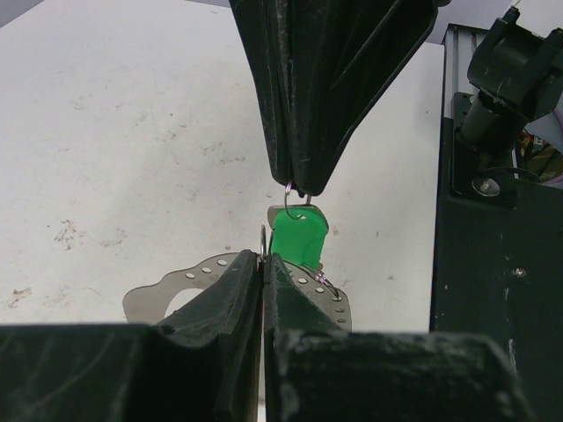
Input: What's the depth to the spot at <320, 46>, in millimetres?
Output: 108 millimetres.
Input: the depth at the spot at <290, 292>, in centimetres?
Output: 10.0 centimetres.
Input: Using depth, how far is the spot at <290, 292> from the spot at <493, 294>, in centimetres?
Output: 32.1 centimetres.
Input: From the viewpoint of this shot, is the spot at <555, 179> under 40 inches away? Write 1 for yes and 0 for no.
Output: 1
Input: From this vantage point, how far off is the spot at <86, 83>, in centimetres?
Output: 52.7 centimetres.
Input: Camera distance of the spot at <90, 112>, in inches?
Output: 19.2 inches.
